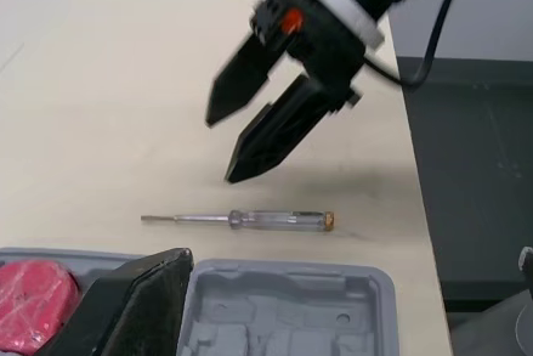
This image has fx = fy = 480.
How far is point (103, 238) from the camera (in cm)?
31.2
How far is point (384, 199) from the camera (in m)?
0.347
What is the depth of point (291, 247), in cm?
31.3
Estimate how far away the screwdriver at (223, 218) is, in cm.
32.8
